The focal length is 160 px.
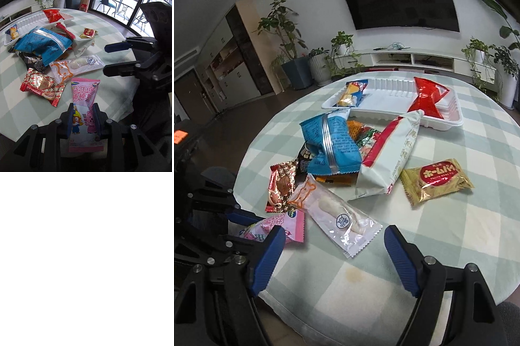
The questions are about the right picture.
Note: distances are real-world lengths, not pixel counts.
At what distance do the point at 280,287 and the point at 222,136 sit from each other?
3.126m

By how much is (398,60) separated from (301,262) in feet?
7.794

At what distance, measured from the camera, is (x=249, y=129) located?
1.934 metres

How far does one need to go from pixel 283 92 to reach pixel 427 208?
321.8 centimetres

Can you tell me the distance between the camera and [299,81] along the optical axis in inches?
90.02

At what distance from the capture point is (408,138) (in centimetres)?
20.2

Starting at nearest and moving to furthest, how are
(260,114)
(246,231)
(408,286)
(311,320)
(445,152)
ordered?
(408,286)
(311,320)
(246,231)
(445,152)
(260,114)

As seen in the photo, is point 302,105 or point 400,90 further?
point 302,105

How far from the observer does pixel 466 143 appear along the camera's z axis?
0.209m

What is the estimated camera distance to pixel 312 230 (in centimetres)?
16.4

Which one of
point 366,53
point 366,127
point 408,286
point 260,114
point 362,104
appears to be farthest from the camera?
point 260,114

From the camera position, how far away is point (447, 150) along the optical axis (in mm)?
207

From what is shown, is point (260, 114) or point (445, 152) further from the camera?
point (260, 114)

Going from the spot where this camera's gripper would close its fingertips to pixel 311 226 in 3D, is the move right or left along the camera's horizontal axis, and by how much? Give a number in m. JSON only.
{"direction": "left", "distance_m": 0.029}

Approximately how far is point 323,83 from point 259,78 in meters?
1.605

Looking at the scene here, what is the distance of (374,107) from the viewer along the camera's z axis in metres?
0.325

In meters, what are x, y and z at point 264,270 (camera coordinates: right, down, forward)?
(-0.042, 0.050, 0.065)

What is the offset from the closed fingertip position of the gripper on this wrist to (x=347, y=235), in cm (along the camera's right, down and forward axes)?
(1.0, 1.5, 2.4)

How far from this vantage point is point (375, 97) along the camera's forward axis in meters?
0.363

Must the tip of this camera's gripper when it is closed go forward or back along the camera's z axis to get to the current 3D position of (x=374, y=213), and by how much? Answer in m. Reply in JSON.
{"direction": "forward", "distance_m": 0.039}

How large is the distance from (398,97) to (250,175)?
1.182 ft

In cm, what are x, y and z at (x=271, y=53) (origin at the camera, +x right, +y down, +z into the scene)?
(-135.4, -234.1, 225.2)

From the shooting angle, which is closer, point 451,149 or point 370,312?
point 370,312

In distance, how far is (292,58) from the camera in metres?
2.089

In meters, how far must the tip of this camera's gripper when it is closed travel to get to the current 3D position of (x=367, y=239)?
0.041

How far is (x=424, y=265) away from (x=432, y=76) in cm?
55.9

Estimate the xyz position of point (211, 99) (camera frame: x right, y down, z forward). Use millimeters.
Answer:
(-4361, -2583, 3585)
